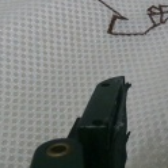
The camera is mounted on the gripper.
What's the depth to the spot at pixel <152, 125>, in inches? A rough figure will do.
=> 6 inches
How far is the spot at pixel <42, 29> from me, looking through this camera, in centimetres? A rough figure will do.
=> 20 centimetres
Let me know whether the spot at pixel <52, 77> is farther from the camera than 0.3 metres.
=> no
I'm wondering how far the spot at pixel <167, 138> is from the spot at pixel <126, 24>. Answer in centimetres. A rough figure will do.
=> 8 centimetres
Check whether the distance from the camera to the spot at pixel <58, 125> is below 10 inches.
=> yes
